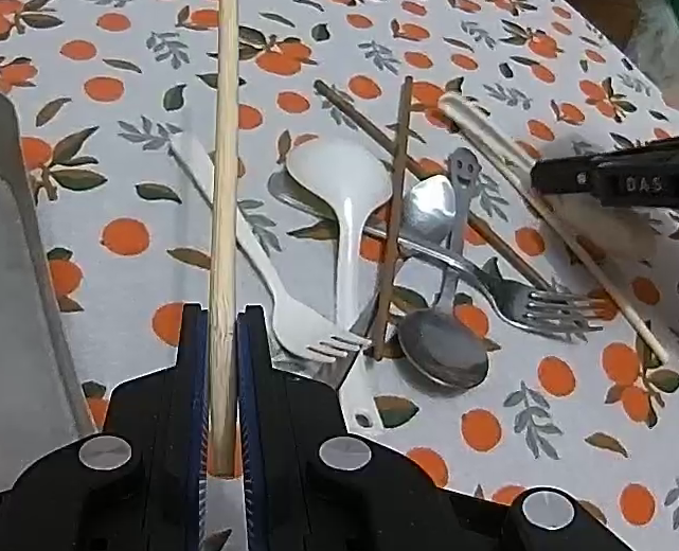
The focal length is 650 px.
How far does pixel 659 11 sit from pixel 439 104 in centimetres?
154.6

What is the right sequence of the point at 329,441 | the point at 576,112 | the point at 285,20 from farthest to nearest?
1. the point at 576,112
2. the point at 285,20
3. the point at 329,441

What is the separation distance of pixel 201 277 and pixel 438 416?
11.6cm

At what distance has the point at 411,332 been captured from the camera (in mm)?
277

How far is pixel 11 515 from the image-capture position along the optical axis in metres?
0.067

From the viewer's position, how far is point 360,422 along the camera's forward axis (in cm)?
25.5

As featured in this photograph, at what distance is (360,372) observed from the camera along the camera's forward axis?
10.61 inches

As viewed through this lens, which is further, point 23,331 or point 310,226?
point 310,226

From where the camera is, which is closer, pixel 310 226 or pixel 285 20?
pixel 310 226

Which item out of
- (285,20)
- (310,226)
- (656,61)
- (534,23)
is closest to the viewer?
(310,226)

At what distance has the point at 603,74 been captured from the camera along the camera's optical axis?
0.502 m

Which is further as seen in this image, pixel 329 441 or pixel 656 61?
pixel 656 61

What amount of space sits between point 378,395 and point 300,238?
3.31 inches

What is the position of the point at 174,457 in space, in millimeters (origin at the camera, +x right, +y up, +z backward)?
(-22, -25, -85)

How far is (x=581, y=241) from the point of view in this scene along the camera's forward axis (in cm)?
36.0

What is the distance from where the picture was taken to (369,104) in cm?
38.0

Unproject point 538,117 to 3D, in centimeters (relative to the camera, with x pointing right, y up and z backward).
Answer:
(14.1, 10.4, -42.8)

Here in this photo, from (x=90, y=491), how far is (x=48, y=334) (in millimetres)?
179

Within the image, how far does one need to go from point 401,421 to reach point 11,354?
0.155m

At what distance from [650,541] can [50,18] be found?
43.7 centimetres

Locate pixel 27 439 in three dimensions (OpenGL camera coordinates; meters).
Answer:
(-0.107, -0.062, -0.207)

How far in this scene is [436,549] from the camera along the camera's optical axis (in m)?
0.070

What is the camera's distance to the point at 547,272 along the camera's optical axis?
33.8cm
